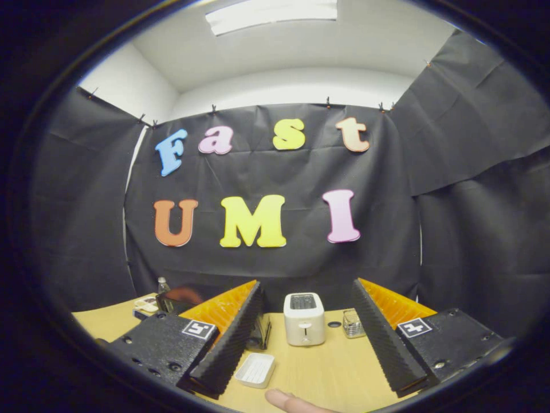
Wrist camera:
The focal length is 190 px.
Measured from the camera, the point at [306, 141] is 1.067m away.
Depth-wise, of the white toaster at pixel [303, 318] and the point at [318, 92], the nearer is the white toaster at pixel [303, 318].
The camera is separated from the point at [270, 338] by 0.493m.
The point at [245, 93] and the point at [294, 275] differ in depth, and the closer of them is the point at [294, 275].
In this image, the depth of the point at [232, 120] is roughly 1.156m.
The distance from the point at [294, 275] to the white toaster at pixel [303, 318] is 0.461m.
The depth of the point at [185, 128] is 1.113m.
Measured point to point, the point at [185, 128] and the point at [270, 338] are 1.459m apart.
